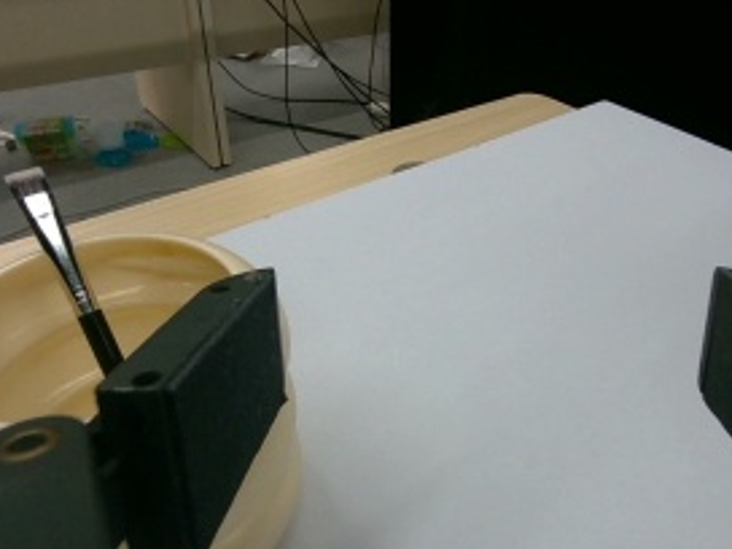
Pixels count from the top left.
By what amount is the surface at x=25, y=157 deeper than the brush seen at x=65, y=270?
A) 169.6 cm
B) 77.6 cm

A

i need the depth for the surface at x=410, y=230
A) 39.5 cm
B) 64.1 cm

A

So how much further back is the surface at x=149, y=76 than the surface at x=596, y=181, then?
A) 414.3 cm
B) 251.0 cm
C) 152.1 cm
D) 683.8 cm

C

